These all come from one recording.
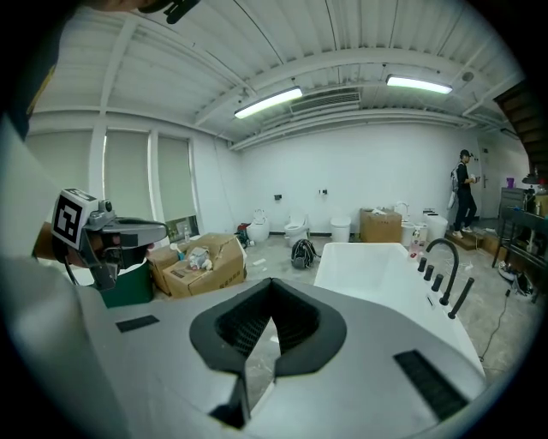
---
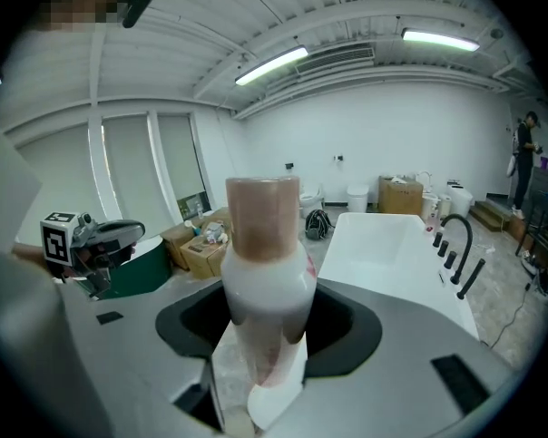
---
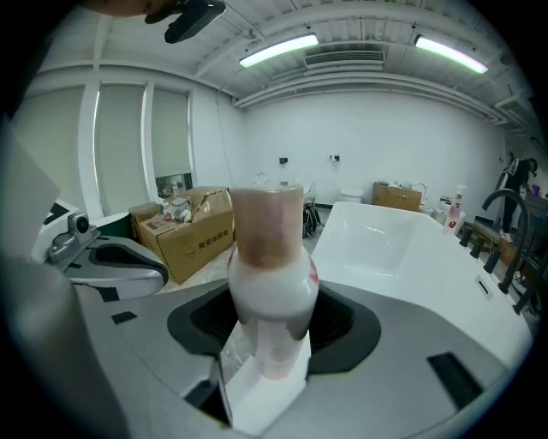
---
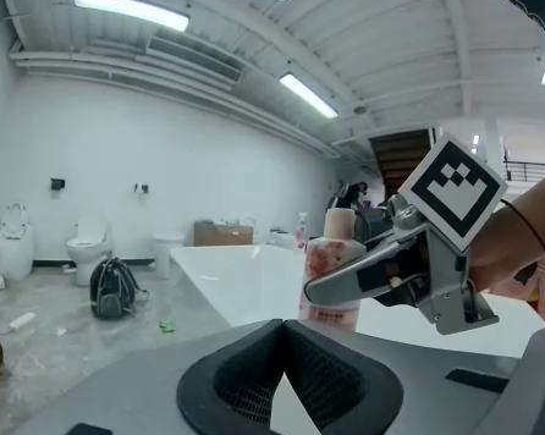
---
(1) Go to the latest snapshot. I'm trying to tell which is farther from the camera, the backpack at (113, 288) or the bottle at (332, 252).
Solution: The backpack.
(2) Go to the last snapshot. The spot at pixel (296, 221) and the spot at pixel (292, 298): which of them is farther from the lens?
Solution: The spot at pixel (296, 221).
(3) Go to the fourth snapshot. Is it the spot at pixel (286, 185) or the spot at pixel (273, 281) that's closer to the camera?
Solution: The spot at pixel (273, 281).
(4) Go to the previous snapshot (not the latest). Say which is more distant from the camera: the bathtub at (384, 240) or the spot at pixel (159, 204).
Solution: The spot at pixel (159, 204).
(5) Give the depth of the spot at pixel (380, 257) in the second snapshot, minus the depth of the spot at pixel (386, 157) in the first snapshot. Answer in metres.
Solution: -1.00 m.
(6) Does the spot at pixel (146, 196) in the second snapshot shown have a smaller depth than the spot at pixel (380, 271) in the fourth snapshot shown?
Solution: No.
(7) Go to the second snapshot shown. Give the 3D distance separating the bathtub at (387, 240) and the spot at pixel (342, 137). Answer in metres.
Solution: 2.29 m.
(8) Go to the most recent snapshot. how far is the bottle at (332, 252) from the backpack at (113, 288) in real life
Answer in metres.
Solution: 1.51 m.
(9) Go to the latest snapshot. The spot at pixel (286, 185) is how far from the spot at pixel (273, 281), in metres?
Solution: 3.03 m.
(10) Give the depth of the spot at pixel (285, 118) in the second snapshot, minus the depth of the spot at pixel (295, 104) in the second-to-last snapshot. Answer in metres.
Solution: 0.43 m.
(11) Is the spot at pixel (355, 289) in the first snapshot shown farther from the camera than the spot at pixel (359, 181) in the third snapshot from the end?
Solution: No.
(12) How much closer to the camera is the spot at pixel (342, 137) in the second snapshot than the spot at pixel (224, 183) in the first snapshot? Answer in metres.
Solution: 0.73 m.
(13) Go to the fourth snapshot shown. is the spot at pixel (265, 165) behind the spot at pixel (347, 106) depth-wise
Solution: Yes.
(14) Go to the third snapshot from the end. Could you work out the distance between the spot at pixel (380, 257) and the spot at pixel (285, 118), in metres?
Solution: 3.23 m.
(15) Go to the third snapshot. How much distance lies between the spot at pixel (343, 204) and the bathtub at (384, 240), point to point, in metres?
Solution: 0.42 m.
